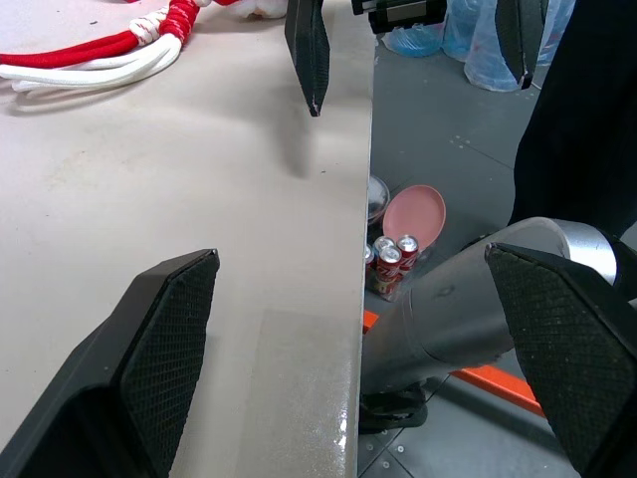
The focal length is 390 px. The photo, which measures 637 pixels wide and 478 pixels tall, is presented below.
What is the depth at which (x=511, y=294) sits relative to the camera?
0.302 feet

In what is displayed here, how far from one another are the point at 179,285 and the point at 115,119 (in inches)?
6.25

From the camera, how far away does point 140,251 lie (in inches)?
5.72

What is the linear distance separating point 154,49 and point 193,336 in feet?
0.68

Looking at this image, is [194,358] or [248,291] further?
[248,291]

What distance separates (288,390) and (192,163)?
4.36 inches

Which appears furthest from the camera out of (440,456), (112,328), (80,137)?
(440,456)

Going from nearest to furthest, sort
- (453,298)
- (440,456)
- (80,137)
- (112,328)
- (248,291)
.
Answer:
(112,328)
(248,291)
(80,137)
(453,298)
(440,456)

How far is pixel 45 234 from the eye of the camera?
0.15 metres

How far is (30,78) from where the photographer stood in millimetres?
197

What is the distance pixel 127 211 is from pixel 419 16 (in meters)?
0.16

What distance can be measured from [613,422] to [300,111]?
18.0cm

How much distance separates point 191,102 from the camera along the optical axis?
0.683 ft

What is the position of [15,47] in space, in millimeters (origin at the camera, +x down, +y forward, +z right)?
(-120, 246, -189)

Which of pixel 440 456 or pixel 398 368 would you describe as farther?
pixel 440 456

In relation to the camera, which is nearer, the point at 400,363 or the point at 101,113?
the point at 101,113

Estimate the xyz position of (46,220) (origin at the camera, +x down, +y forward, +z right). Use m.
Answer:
(-0.007, 0.155, -0.108)

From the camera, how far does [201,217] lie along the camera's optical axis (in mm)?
156

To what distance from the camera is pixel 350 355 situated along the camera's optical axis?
0.12 meters

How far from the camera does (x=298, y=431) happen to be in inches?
4.25

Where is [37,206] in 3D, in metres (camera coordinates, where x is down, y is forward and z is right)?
(-0.013, 0.160, -0.115)

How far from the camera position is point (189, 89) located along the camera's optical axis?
0.22 m

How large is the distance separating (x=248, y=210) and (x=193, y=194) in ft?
0.08
